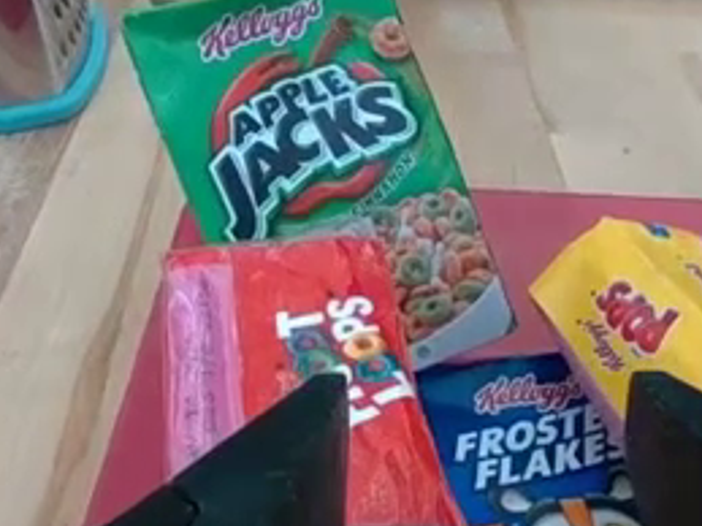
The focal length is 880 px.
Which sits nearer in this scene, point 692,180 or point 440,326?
point 440,326

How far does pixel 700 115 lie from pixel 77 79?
0.326m

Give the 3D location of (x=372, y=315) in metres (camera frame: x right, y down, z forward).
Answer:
(0.004, 0.009, 0.151)

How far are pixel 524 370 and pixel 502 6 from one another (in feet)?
1.231

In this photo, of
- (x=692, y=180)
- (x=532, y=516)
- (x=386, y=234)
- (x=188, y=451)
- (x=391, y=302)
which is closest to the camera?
(x=188, y=451)

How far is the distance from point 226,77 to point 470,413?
4.44 inches

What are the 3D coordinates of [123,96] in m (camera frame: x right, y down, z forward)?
(-0.116, -0.086, 0.459)

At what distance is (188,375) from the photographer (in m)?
0.143

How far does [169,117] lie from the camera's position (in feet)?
0.778

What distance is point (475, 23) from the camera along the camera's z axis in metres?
0.545

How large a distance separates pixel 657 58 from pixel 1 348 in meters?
0.394

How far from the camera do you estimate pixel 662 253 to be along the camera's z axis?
0.234 m

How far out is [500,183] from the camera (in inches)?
15.97

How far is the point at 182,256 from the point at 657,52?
0.433 m

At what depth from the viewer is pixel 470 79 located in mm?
483

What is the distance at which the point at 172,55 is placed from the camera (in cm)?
23.7

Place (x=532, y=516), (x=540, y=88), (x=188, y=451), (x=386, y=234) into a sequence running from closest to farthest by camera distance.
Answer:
(x=188, y=451) → (x=532, y=516) → (x=386, y=234) → (x=540, y=88)

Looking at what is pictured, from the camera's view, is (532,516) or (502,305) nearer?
(532,516)

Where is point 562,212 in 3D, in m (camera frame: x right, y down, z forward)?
(0.068, -0.016, 0.276)

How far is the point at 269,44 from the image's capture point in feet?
0.783

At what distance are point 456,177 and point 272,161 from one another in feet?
0.164

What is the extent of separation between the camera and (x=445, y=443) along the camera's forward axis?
0.764 feet
